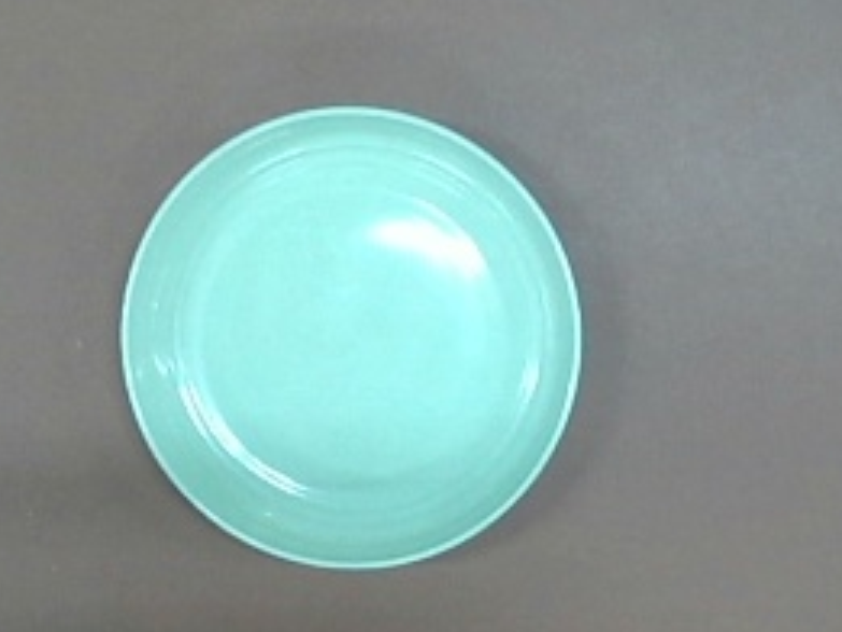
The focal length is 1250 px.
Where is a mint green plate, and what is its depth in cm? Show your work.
Location: (353, 304)
Edges: (120, 336), (579, 336)
Apparent size = 579 - 120 = 459 px
Actual size ≈ 19.8 cm
Depth = focal length · actual size / apparent size = 1250 · 19.8 / 459 = 53.9 cm
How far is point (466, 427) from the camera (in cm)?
56.0
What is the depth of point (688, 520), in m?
0.57
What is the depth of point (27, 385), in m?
0.57
